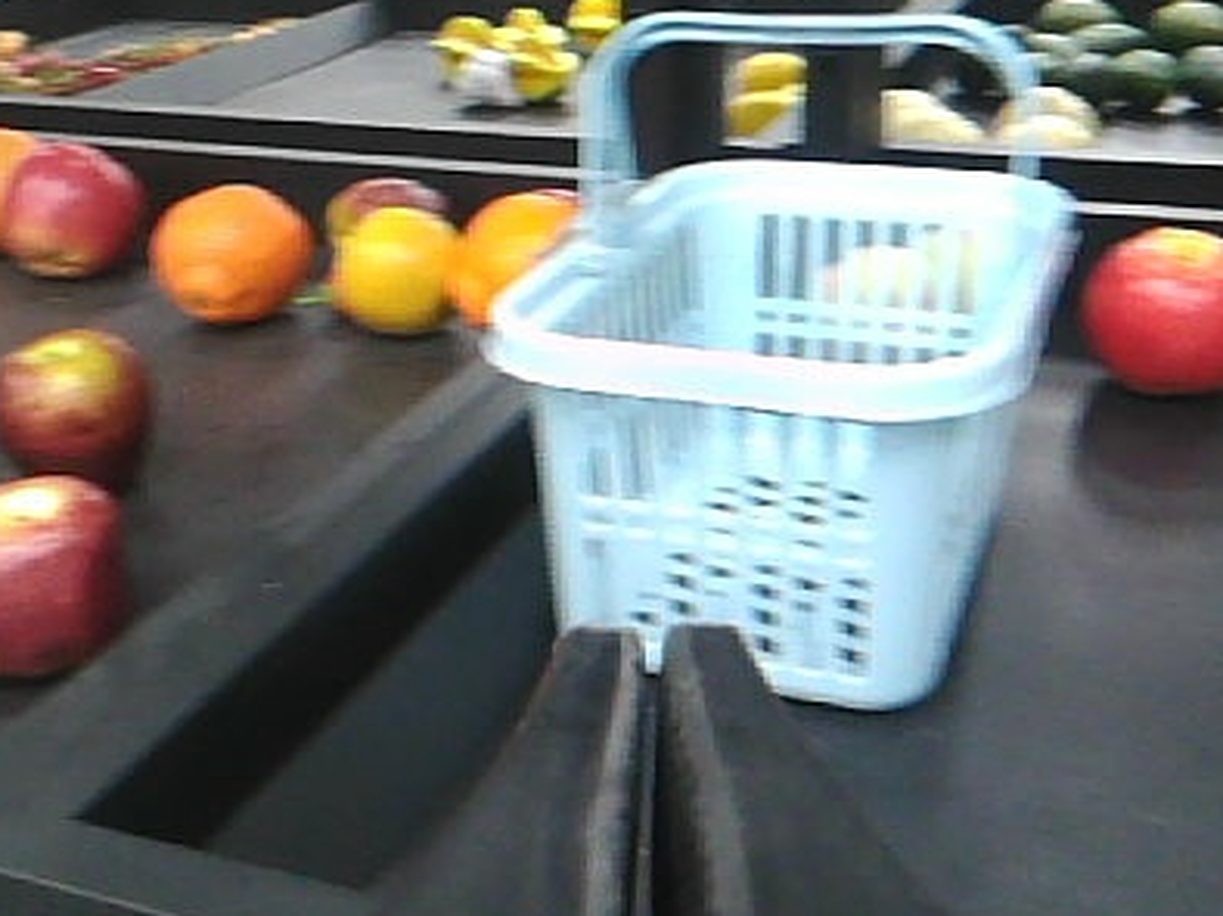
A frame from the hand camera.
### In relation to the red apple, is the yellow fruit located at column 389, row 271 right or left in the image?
right

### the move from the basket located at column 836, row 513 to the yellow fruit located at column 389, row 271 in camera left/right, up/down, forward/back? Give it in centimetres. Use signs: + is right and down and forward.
[-22.7, -11.0, +40.6]

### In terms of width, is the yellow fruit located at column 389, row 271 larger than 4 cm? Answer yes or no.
yes

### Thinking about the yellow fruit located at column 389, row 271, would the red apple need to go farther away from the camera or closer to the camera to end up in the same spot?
farther

